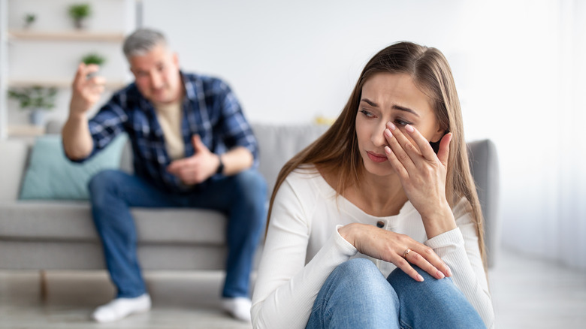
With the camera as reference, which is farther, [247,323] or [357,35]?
[357,35]

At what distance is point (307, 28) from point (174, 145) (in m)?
3.01

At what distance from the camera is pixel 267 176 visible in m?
2.45

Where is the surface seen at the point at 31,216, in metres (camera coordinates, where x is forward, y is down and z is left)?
(1.94, 0.21, 1.05)

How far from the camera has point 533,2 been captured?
3.58 m

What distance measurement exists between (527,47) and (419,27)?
1308mm

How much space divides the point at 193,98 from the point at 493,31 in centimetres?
332

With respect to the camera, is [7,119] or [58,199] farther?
[7,119]

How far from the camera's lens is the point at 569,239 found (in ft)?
9.83

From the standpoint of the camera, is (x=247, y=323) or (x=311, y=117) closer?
(x=247, y=323)

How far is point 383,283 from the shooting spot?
2.90 ft

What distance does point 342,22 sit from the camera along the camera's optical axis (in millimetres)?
4727

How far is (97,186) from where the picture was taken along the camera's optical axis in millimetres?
1896

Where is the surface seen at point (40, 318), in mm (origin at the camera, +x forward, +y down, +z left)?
(1807, 577, 946)

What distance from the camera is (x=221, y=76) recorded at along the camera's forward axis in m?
4.67

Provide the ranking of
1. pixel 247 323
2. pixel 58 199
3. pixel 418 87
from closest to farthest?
pixel 418 87
pixel 247 323
pixel 58 199

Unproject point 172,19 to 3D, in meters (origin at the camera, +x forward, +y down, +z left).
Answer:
(4.66, -1.40, 1.17)

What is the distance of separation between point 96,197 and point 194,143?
0.44 metres

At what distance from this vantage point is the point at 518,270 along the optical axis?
288cm

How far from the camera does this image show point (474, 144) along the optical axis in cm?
165

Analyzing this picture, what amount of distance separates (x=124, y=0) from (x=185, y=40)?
0.66 meters

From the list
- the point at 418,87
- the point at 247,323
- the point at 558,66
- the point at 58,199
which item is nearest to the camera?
the point at 418,87

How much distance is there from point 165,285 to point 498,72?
10.3ft
